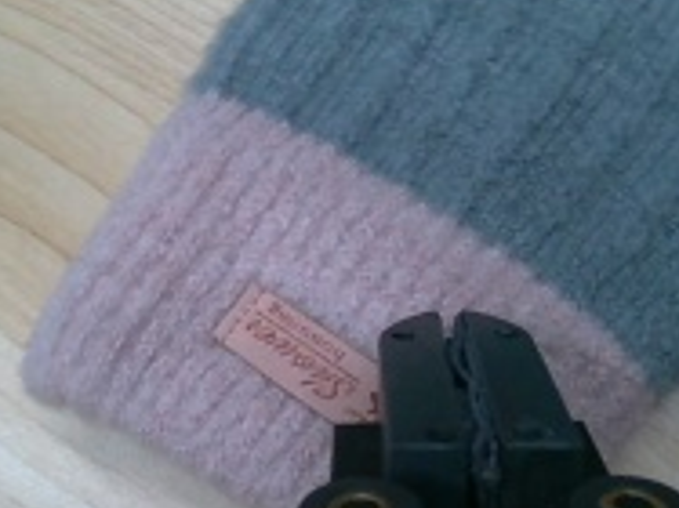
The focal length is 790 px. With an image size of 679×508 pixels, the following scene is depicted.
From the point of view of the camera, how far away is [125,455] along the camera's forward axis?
0.128m

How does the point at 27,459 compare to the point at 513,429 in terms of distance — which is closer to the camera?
the point at 513,429

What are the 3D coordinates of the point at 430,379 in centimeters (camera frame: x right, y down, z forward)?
(1.0, 1.4, 8.6)

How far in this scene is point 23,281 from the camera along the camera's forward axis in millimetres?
140

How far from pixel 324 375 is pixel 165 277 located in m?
0.037

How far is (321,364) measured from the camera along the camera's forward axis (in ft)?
0.368

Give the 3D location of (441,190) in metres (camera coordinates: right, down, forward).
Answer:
(0.017, -0.010, 0.127)

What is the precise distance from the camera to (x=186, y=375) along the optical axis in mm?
128

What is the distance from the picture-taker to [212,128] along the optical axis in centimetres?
14.0

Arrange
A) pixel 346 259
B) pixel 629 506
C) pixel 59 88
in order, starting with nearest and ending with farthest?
pixel 629 506
pixel 346 259
pixel 59 88

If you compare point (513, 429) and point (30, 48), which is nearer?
point (513, 429)

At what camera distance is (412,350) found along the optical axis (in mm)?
92

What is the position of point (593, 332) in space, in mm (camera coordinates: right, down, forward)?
(36, 11, 109)

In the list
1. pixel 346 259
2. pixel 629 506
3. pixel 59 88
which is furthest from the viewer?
pixel 59 88

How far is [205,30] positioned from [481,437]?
10.0 cm

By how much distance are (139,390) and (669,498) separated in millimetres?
88

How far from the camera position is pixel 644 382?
0.117 metres

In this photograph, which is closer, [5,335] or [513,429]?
[513,429]

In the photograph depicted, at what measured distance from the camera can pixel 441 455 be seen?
0.240 ft

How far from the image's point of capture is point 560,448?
7.1 cm

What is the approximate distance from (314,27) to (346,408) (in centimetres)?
7.1

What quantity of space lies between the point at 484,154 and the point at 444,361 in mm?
50
